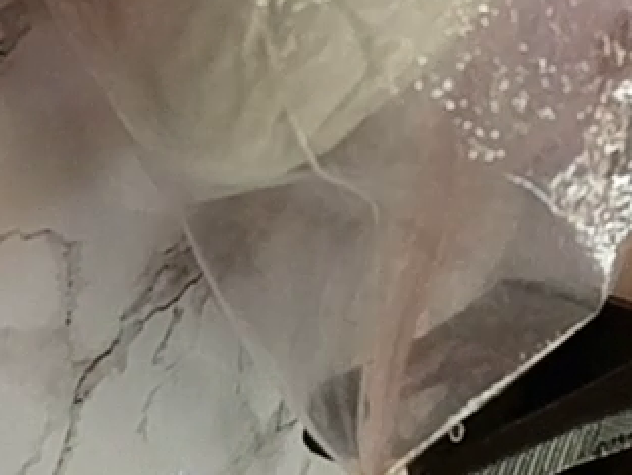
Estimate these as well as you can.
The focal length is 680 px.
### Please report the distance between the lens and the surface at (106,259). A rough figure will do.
approximately 146 millimetres

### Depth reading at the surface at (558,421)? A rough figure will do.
approximately 119 millimetres

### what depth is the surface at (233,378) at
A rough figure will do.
approximately 198 millimetres

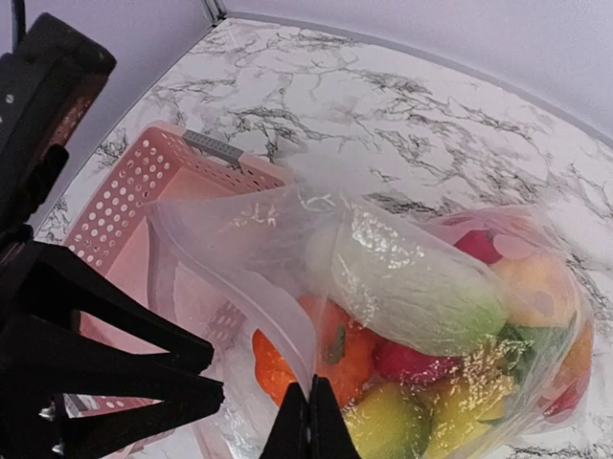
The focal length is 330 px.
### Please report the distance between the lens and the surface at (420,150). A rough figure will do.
approximately 353 millimetres

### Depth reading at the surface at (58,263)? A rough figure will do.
approximately 99 millimetres

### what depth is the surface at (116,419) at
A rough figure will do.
approximately 97 millimetres

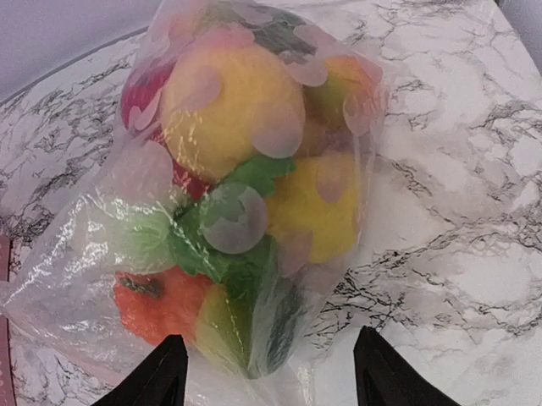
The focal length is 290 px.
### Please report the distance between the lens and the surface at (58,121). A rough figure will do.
approximately 352 millimetres

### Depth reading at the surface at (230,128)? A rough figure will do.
approximately 117 millimetres

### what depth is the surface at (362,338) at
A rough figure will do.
approximately 89 millimetres

